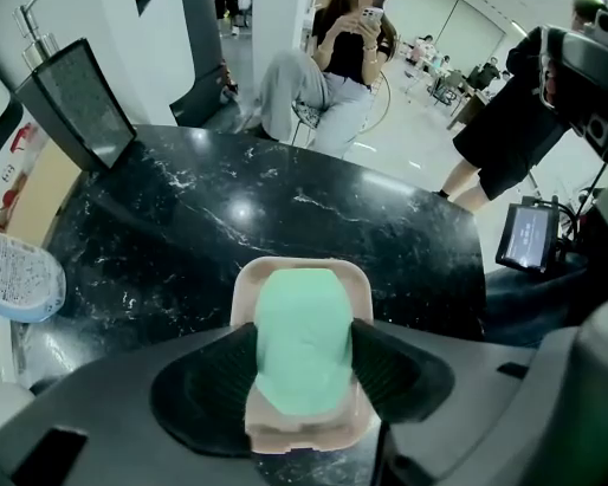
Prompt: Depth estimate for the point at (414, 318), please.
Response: 123 mm

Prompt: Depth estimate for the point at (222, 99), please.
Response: 882 mm

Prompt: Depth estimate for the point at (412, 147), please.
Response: 1729 mm

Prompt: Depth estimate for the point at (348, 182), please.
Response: 159 mm

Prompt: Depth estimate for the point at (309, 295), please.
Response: 93 mm

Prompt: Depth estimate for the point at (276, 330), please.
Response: 86 mm

